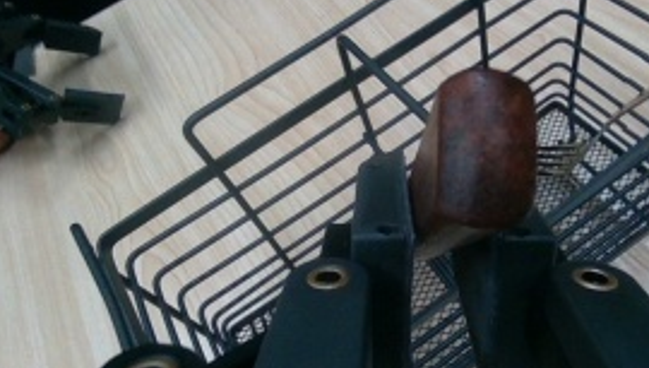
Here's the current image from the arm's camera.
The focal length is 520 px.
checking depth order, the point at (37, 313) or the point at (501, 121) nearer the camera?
It's the point at (501, 121).
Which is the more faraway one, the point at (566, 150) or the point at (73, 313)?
My answer is the point at (73, 313).
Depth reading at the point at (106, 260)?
About 17.0 cm from the camera.
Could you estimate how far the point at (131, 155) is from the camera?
It's roughly 38.6 cm from the lens.
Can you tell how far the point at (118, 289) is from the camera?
Close to 16.4 cm.
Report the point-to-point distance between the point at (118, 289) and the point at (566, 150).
~22.9 cm
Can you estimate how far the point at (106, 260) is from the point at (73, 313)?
roughly 18.3 cm
